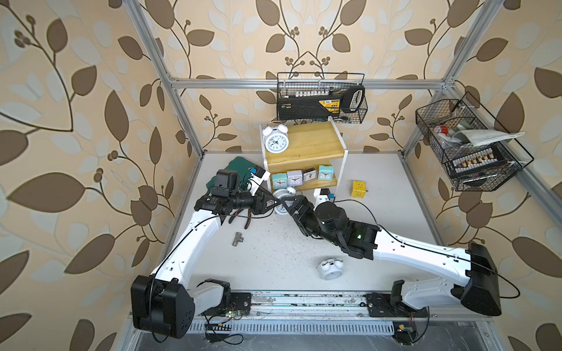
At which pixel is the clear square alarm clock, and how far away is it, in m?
(309, 175), 0.876 m
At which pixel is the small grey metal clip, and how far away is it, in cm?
(238, 237), 89.9 cm
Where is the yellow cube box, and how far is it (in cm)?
(359, 188), 101.0 cm
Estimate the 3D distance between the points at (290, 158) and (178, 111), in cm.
64.1
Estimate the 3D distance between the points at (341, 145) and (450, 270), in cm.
46.8
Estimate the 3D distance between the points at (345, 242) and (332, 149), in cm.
34.9
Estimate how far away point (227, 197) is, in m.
0.614
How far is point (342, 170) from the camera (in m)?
0.819
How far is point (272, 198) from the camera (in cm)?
70.3
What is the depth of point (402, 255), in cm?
47.2
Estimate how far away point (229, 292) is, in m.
0.687
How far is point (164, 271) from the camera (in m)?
0.422
